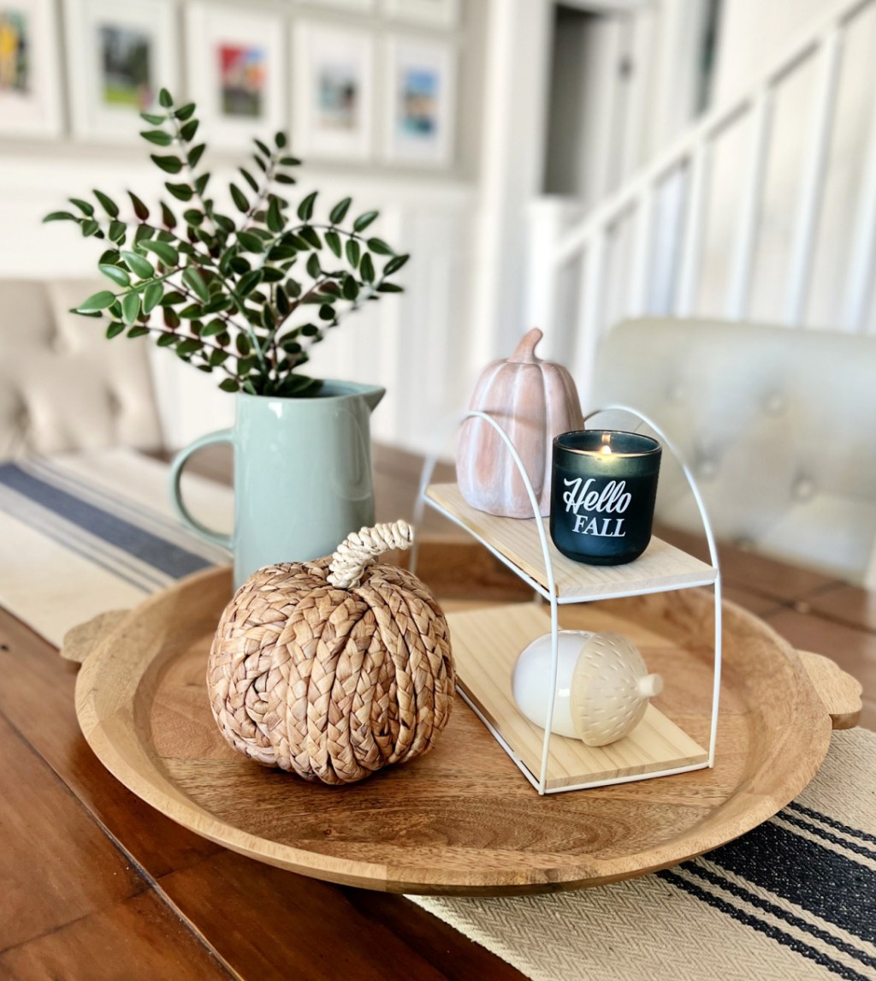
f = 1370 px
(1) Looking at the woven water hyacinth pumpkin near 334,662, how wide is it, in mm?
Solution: Probably around 147 millimetres.
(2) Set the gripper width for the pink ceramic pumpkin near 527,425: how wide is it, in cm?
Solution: 7.8 centimetres or so.
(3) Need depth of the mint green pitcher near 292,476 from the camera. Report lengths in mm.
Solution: It's roughly 980 millimetres from the lens.
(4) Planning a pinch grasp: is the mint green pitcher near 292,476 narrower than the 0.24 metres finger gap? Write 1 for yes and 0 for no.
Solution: 1
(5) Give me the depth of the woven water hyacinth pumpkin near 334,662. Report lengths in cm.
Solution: Depth: 78.6 centimetres.
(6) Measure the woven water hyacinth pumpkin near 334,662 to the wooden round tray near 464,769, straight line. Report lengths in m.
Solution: Straight line: 0.127 metres.
